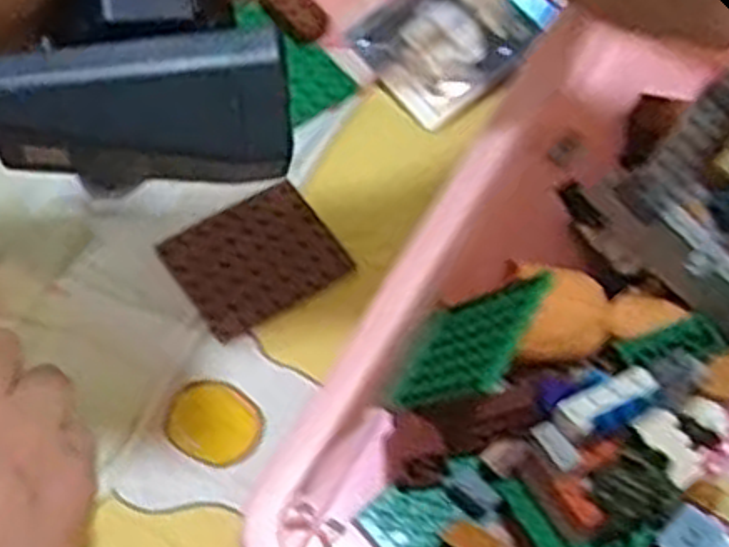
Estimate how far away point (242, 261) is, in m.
0.424
